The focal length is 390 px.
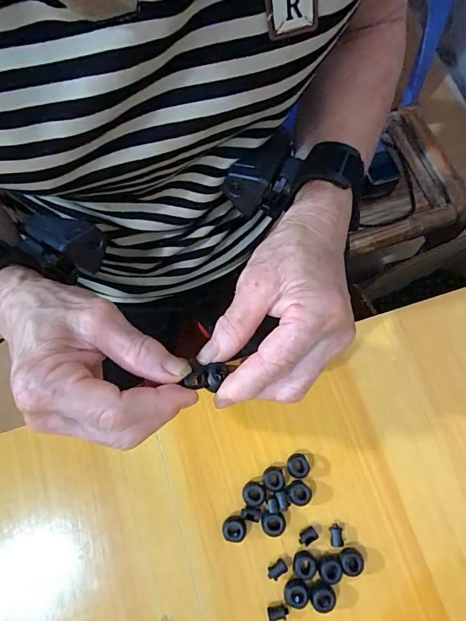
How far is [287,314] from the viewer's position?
0.689 ft

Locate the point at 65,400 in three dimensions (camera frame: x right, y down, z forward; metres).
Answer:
(-0.080, 0.043, 0.189)

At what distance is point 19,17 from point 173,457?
284mm

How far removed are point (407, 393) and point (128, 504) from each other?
0.786 ft

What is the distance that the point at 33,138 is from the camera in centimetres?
19.8

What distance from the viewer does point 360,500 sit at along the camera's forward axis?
0.30 m

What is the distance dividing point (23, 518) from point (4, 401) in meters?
0.59

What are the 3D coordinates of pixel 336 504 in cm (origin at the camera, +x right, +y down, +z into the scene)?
(7.9, 14.8, 30.1)

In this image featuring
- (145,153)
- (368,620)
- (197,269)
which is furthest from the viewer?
(197,269)

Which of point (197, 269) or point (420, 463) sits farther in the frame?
point (197, 269)

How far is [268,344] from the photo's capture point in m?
0.21

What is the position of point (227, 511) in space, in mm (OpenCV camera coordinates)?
(-4, 153, 299)

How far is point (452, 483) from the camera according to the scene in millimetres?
303

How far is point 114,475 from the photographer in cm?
31.0

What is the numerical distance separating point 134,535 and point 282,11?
34.8 cm

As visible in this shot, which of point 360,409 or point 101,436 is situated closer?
point 101,436

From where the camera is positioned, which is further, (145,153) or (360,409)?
(360,409)

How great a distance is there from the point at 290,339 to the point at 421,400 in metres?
0.18

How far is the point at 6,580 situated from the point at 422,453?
330 mm

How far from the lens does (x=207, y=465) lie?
12.19 inches

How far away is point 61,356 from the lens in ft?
0.65

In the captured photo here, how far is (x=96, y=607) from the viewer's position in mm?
286

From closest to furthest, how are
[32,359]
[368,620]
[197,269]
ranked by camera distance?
[32,359], [368,620], [197,269]
